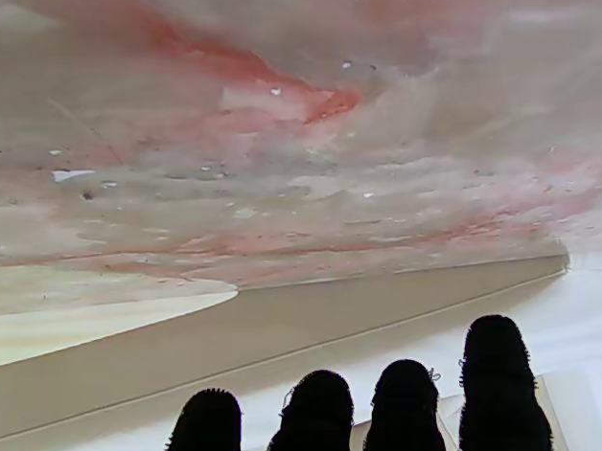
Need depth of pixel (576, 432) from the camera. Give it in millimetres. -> 494 mm
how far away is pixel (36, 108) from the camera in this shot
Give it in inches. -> 6.7 in
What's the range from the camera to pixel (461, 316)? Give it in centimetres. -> 52.6 cm
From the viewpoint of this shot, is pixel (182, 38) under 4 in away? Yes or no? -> no
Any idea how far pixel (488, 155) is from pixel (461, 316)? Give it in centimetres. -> 33.5 cm
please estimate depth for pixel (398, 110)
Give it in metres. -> 0.182 m
